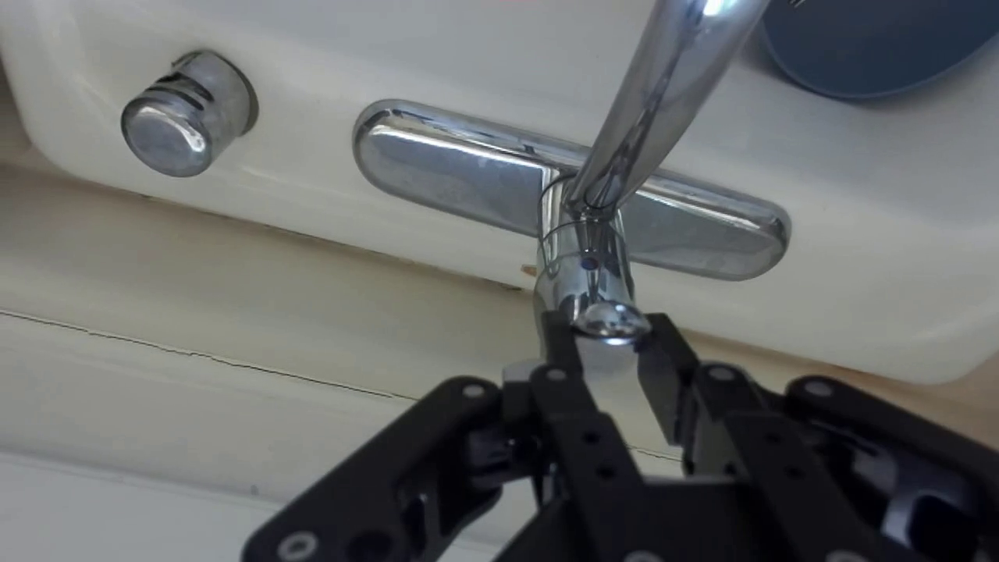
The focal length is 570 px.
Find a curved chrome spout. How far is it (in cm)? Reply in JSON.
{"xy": [698, 30], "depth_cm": 16.0}
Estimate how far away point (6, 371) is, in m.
0.285
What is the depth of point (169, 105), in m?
0.257
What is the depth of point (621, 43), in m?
0.339
